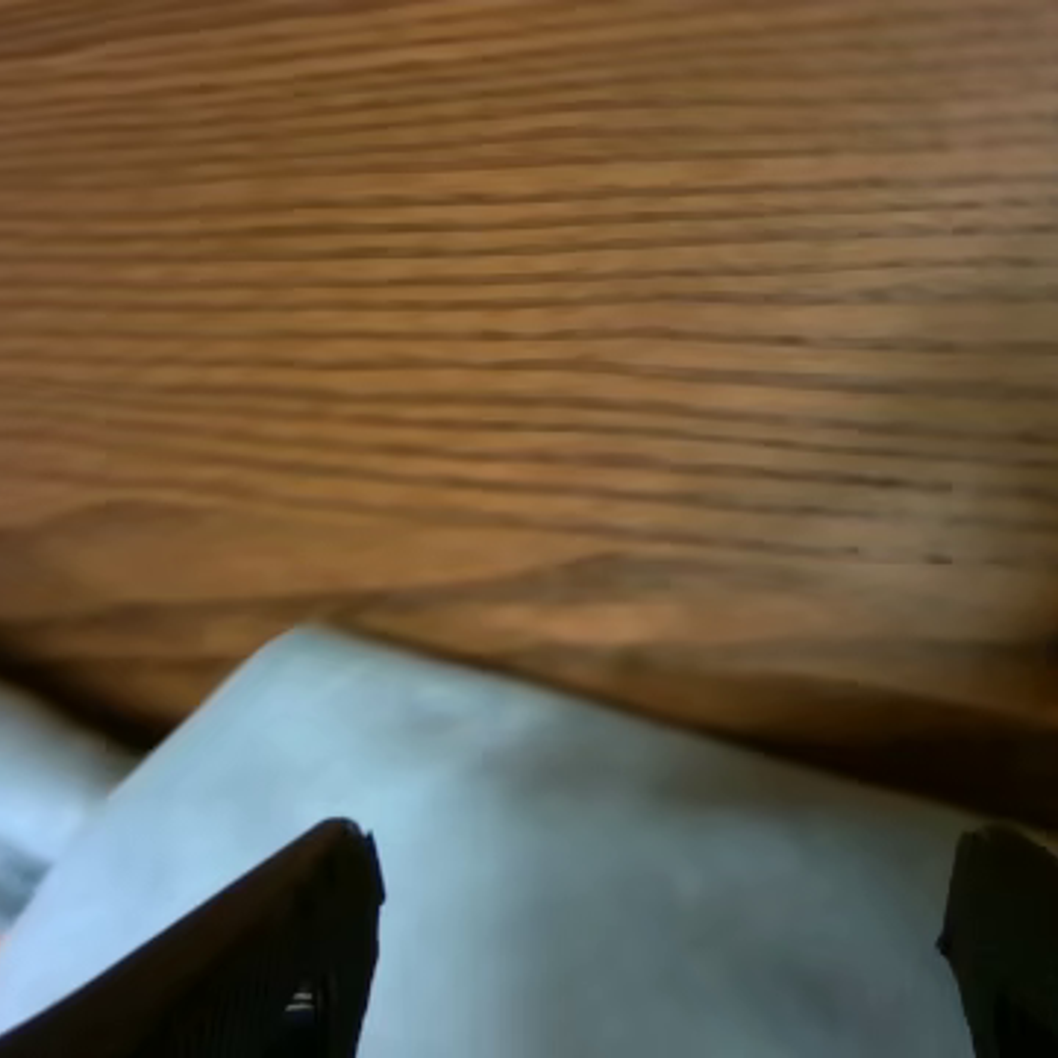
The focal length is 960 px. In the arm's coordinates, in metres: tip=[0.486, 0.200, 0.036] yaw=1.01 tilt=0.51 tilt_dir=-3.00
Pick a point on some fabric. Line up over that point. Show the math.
Fabric: pixel (665, 894)
Where the gripper would land: (755, 768)
Offset right in the picture ≈ -0.010 m
Offset up in the picture ≈ -0.016 m
Picture right, in the arm's axes = (cos(yaw), sin(yaw)) = (cos(1.01), sin(1.01)) = (0.532, 0.847)
Picture up, in the arm's axes = (-sin(yaw), cos(yaw)) = (-0.847, 0.532)
Move = offset right × picture right + offset up × picture up = -0.010 × (0.532, 0.847) + (-0.016) × (-0.847, 0.532) = (0.008, -0.017) m
Target = tip + move = (0.486, 0.200) + (0.008, -0.017) = (0.494, 0.183) m
Distance to move = √(0.008² + (-0.017)²) = 0.019 m
Lined up before moving (within 0.02 m)? 0.019 < 0.02, so yes
